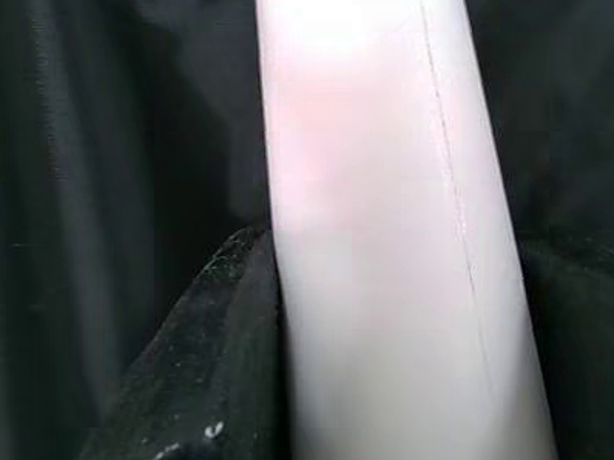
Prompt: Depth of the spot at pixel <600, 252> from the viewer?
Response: Around 2.9 inches.

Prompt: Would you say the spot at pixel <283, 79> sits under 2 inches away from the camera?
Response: No

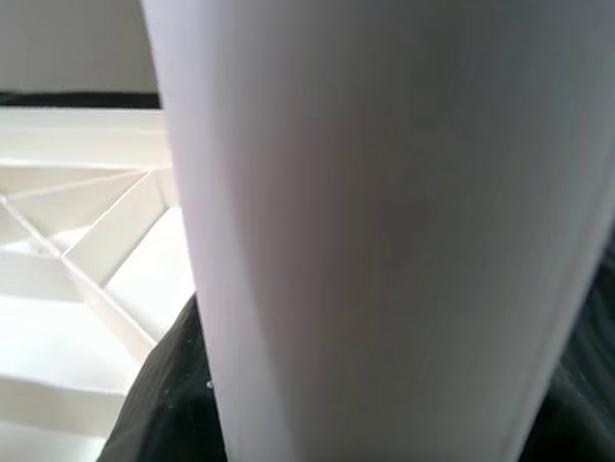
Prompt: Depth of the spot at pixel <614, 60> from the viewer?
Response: Around 1.7 inches.

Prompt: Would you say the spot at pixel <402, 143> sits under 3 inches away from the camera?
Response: Yes

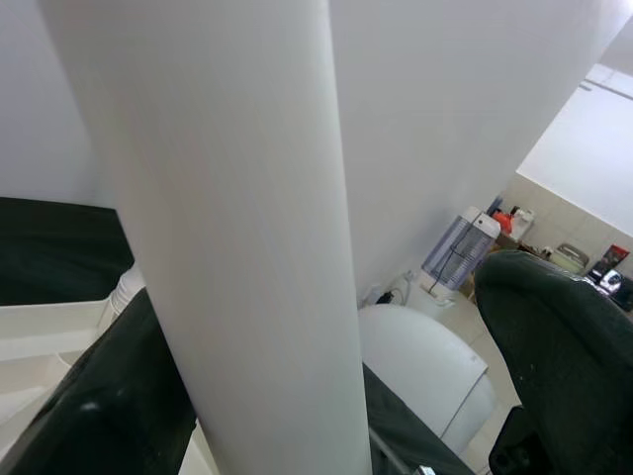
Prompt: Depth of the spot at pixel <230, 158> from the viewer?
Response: Around 1.7 inches.

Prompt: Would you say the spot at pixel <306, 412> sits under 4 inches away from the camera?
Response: Yes

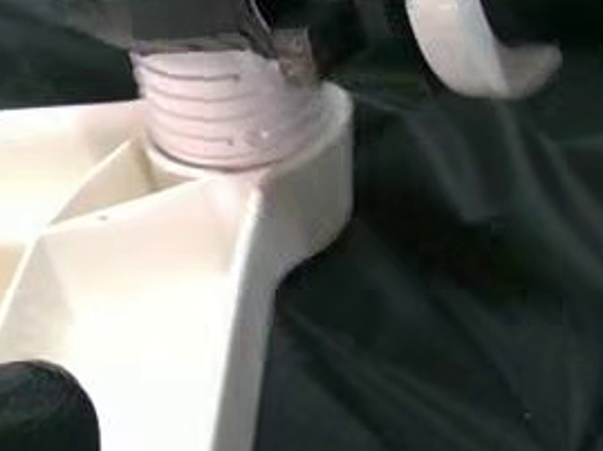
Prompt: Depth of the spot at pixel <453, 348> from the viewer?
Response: Around 8.9 inches.

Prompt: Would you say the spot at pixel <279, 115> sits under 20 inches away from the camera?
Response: Yes

